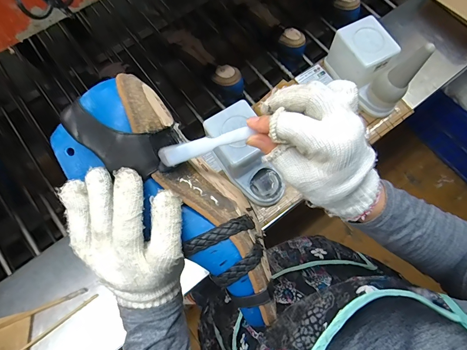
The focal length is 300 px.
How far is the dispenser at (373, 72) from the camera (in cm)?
62.4
